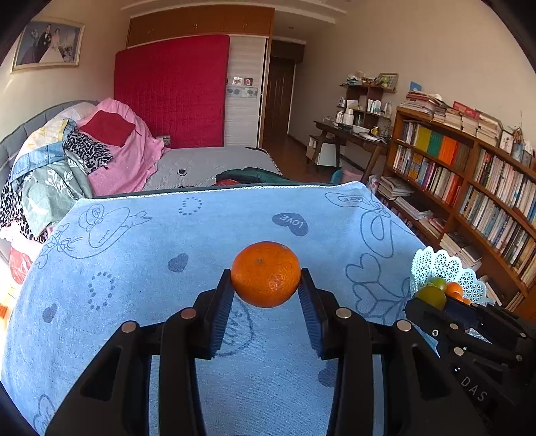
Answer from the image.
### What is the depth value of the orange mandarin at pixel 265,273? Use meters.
0.10 m

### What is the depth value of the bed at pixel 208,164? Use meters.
1.60 m

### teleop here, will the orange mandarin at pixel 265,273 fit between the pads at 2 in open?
yes

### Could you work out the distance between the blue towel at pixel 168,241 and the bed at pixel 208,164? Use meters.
1.42 m

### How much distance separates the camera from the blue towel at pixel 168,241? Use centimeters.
31 cm

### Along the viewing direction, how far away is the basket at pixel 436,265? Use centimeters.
26 cm

